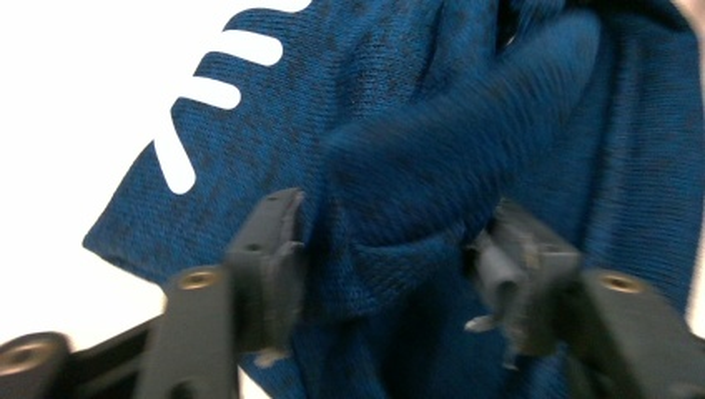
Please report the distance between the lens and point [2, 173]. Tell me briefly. The distance between the lens and point [2, 173] is 6.7 in.
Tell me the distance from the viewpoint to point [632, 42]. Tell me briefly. The picture puts point [632, 42] at a depth of 6.2 in.
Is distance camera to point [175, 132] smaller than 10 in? Yes
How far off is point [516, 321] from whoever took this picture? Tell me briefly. In camera coordinates, point [516, 321] has a depth of 2.9 in.
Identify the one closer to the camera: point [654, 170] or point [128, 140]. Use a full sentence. Of point [654, 170] and point [128, 140], nearest the camera position is point [654, 170].
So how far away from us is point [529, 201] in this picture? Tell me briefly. Point [529, 201] sits 4.9 in from the camera.
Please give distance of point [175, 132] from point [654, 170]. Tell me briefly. Going straight from point [175, 132] to point [654, 170] covers 7.5 in.
